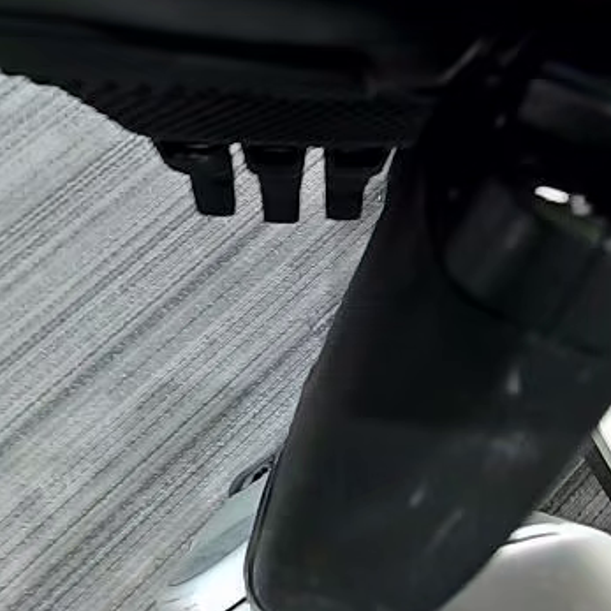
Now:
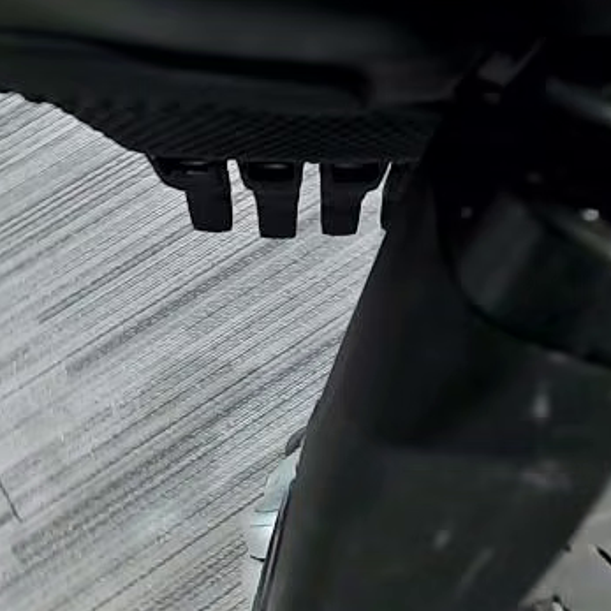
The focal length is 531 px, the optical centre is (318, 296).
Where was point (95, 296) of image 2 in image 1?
[7, 377]
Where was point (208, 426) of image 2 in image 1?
[144, 489]
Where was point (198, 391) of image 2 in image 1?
[128, 455]
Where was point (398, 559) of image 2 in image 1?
on the gripper
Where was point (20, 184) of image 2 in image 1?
out of view
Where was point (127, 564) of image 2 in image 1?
out of view
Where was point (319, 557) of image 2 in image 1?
on the gripper
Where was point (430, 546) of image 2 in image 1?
on the gripper
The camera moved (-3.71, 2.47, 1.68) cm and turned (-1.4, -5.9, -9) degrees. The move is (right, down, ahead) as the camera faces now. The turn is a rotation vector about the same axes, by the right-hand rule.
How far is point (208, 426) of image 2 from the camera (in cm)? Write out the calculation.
In image 1: (144, 489)
Lens distortion: small
With the camera's turn undone = (144, 489) rotated by (1.4, 5.9, 9) degrees = (178, 445)
Disparity in x = 178 − 208 = -30 px
Pixels from centre = 178 − 318 = -140 px
Depth = (focal length × move right − pixels from centre × move ahead) / disparity = (531 × (-3.71) − (-140) × 1.68) / (-30) = (-1970.01 − (-235.2)) / (-30) = -1734.81 / (-30) = 57.8 cm
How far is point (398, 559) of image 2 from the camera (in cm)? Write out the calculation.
In image 1: it moves with the camera, so can't triangulate
Estimated depth ≈ 7.1 cm
